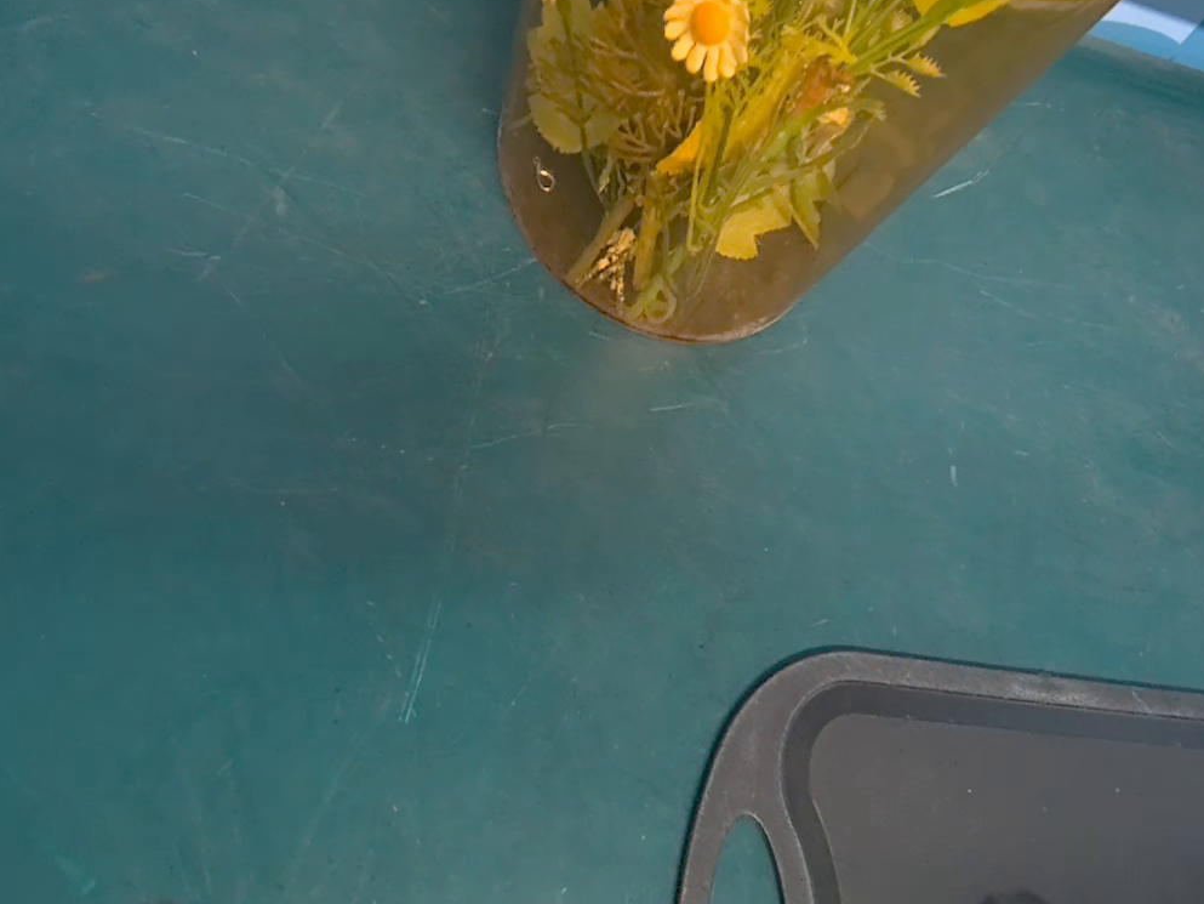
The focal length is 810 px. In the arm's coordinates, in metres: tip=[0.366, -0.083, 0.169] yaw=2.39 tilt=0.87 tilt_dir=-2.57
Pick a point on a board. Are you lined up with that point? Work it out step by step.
Board: at (1076, 794)
Spot straight below the gripper: (439, 819)
Error right in the image ≈ 0.228 m
Error up in the image ≈ 0.004 m
Image right, in the arm's axes = (cos(yaw), sin(yaw)) = (cos(2.39), sin(2.39)) = (-0.731, 0.683)
Image up, in the arm's axes = (-sin(yaw), cos(yaw)) = (-0.683, -0.731)
Move = error right × image right + error up × image up = 0.228 × (-0.731, 0.683) + 0.004 × (-0.683, -0.731) = (-0.169, 0.153) m
Target = tip + move = (0.366, -0.083) + (-0.169, 0.153) = (0.197, 0.070) m
Length of the move = √((-0.169)² + 0.153²) = 0.228 m
Lined up (within 0.02 m)? 0.228 ≥ 0.02, so no
